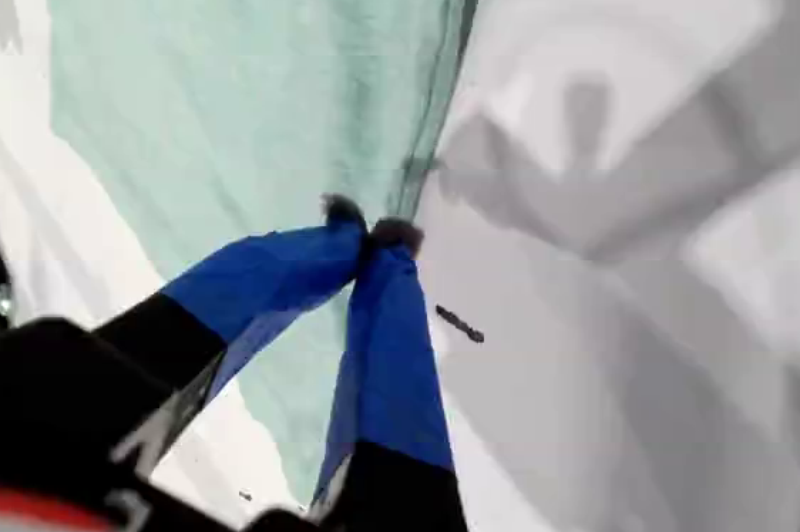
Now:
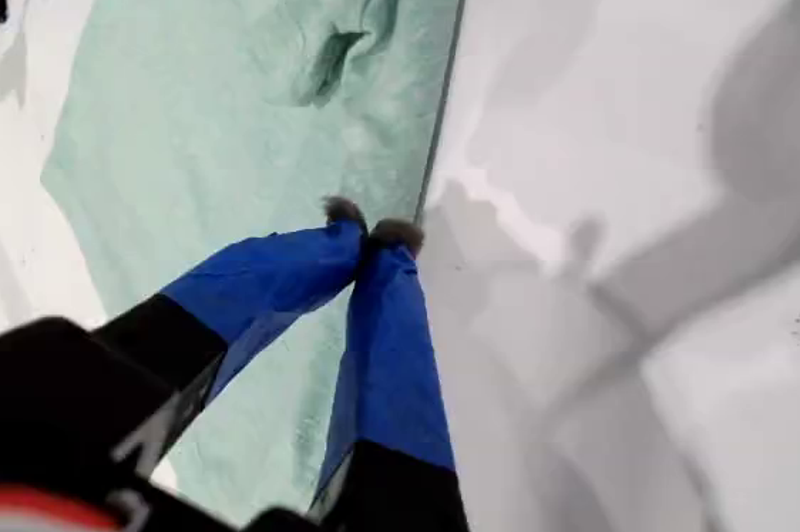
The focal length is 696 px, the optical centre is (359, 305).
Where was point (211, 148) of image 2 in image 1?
[187, 38]
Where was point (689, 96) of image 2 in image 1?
out of view
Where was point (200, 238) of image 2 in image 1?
[197, 141]
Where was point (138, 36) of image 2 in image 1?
out of view
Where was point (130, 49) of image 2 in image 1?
out of view
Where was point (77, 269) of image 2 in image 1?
[103, 205]
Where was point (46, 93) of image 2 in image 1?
[36, 28]
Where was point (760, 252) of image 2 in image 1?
out of view
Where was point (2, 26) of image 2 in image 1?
out of view
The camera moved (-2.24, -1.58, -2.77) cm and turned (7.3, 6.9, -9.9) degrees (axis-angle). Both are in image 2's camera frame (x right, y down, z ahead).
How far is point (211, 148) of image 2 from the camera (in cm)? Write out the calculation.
In image 1: (187, 38)
Lens distortion: small
Without the rotation = (187, 38) rotated by (-7.3, -6.9, 9.9) degrees = (146, 96)
Parallax in x = 146 - 211 = -65 px
Pixels from centre = 146 - 359 = -213 px
Depth = (focal length * move right - pixels from centre * move ahead) / parallax = (696 * (-2.24) - (-213) * (-2.77)) / (-65) = (-1559.04 - 590.01) / (-65) = -2149.05 / (-65) = 33.1 cm
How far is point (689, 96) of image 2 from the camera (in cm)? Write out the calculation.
In image 1: out of view, so can't triangulate
Depth by eye ≈ 17.9 cm
